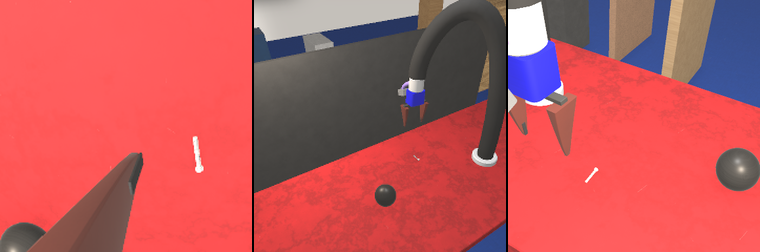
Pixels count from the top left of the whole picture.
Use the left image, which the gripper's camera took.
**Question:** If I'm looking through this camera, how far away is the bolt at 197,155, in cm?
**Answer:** Depth: 23.4 cm.

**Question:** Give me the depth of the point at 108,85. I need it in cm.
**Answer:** I'd say 23.4 cm.

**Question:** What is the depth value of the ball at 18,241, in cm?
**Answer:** The camera is 29.4 cm from the ball at 18,241.

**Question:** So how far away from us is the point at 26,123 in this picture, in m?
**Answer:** 0.277 m or so.

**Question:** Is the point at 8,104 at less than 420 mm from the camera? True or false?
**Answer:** true

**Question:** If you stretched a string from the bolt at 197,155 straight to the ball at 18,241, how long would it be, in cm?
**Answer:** Somewhere around 21.6 cm.

